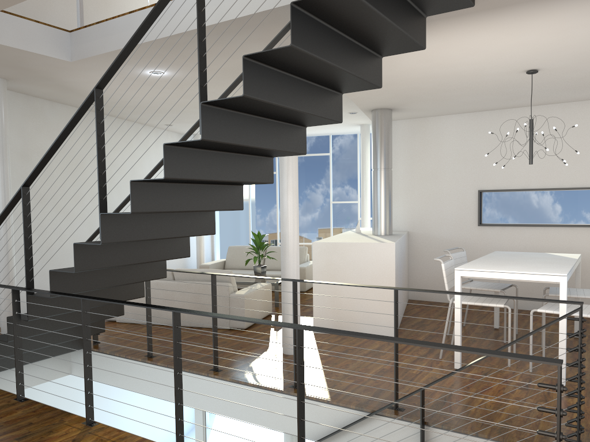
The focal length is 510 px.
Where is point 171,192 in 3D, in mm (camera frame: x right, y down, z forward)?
(-684, -232, 2825)

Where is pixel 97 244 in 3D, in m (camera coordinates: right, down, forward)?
(-1.07, 0.05, 2.76)

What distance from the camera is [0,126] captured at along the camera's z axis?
4755 mm

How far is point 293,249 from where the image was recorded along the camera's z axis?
401 cm

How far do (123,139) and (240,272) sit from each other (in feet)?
8.09

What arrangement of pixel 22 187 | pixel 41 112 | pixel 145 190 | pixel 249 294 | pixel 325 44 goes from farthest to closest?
pixel 41 112 → pixel 249 294 → pixel 22 187 → pixel 145 190 → pixel 325 44

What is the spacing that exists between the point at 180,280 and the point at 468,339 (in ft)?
9.12

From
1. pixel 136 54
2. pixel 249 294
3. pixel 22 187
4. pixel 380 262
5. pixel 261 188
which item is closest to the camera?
pixel 22 187

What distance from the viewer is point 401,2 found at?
236 centimetres

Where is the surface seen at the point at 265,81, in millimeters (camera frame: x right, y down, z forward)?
(-134, -690, 2301)

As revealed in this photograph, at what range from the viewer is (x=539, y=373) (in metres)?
3.54

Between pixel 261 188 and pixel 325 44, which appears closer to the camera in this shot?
pixel 325 44

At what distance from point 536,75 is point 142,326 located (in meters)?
4.22

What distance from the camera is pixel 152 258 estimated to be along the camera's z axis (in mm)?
3361

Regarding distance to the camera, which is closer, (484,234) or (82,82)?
(82,82)

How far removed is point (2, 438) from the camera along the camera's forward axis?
8.71ft

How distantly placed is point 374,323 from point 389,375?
105cm

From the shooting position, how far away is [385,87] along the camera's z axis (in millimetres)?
4437

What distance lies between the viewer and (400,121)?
6221mm

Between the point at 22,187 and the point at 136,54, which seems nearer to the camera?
the point at 22,187

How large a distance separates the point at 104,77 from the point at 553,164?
459cm

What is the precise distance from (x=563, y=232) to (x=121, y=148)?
18.4ft

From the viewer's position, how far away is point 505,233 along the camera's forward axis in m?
5.66
